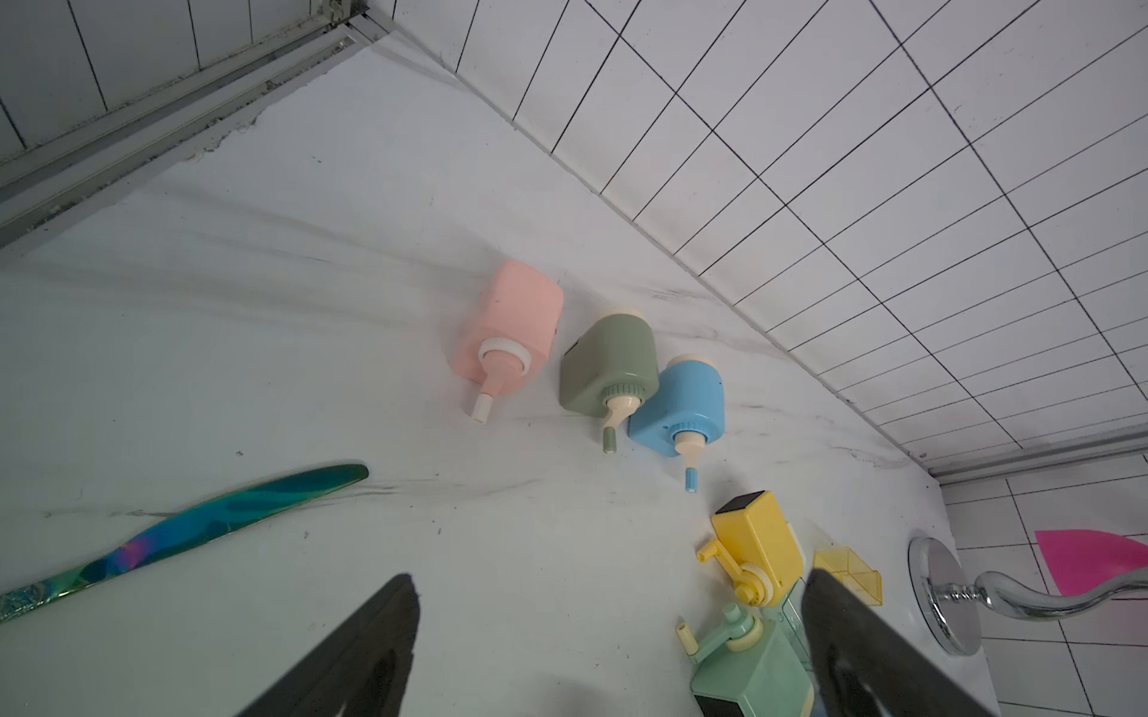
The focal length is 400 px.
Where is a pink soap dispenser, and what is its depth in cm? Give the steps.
Pixel: (508, 337)
Opposite edges: (474, 404), (542, 274)
Span in pixels = sqrt((542 - 474)**2 + (404 - 274)**2) = 147 px
Physical span ~ 10.2 cm
Distance from the camera = focal length * physical span / span in pixels = 400 * 10.2 / 147 = 27.8 cm
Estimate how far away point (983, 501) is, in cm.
75.3
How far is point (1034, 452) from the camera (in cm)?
70.6
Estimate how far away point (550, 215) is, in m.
0.44
